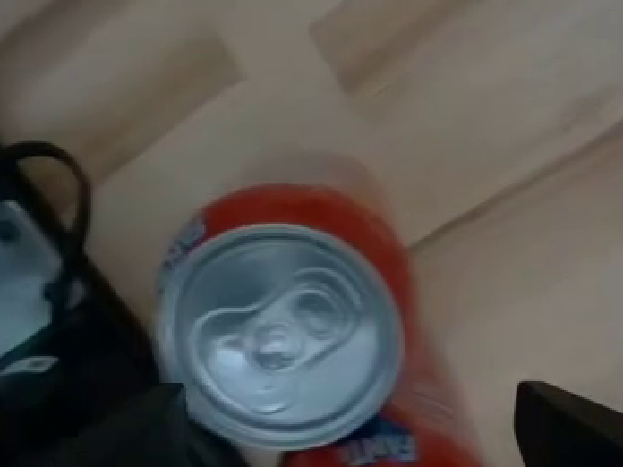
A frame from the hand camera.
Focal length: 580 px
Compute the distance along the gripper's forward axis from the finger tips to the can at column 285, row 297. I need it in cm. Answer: Around 2.5 centimetres to go.
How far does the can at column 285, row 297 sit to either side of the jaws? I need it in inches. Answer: About 0.5 inches left.
